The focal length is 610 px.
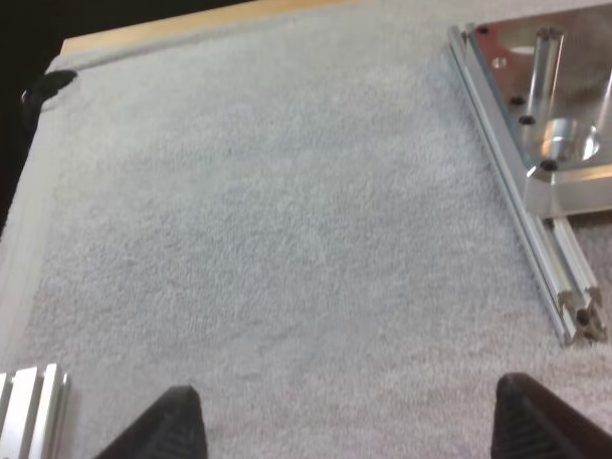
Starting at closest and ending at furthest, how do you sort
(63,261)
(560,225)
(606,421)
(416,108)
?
(606,421) → (560,225) → (63,261) → (416,108)

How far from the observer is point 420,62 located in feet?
1.865

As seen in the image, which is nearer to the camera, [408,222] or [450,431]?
[450,431]

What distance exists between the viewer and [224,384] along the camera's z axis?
372 millimetres

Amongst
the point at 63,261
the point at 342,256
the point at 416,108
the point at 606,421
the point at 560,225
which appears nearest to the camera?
the point at 606,421

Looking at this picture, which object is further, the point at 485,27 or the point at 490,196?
the point at 485,27

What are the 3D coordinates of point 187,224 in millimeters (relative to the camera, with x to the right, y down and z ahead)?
(-91, -4, 472)

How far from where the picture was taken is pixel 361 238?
0.434 meters

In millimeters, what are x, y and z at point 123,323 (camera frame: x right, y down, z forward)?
(-123, 64, 416)

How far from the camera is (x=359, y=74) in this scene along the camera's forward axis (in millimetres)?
571

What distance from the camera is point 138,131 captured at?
566 mm

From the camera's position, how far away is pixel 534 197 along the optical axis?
0.381 metres

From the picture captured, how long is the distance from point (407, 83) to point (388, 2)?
15.0 centimetres

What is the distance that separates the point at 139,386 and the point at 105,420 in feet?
0.088

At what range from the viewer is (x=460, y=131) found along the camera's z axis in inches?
19.51

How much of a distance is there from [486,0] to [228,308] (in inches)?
16.81

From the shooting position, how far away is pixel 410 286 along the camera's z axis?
0.398 meters

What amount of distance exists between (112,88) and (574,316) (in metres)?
0.480

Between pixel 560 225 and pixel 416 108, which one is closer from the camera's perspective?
pixel 560 225

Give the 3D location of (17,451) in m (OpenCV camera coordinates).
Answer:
(-0.163, 0.126, 0.351)

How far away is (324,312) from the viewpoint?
1.297 ft

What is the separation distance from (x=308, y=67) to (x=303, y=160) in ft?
0.443

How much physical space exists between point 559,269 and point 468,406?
9.9cm
